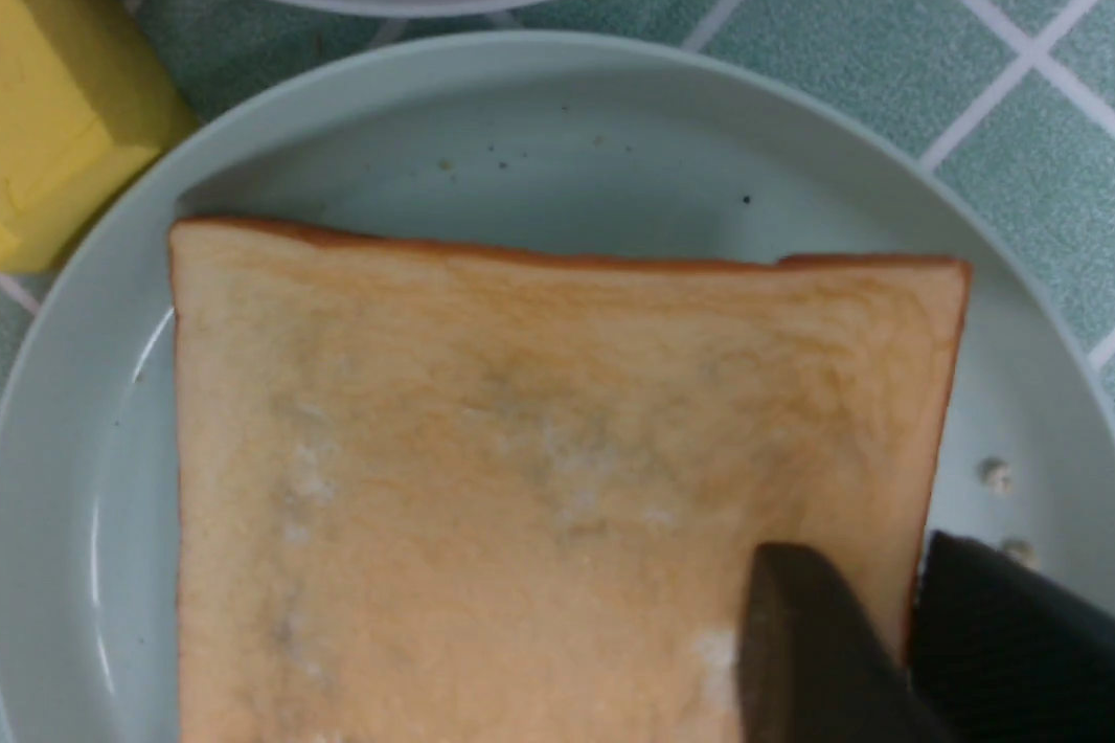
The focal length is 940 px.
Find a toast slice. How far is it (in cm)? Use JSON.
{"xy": [505, 460], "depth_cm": 11.9}
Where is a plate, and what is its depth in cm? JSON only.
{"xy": [57, 429], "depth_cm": 16.9}
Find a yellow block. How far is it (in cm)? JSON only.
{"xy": [4, 126], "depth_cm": 13.5}
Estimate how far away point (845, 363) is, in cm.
10.9
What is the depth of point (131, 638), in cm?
17.3
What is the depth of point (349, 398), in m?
0.123
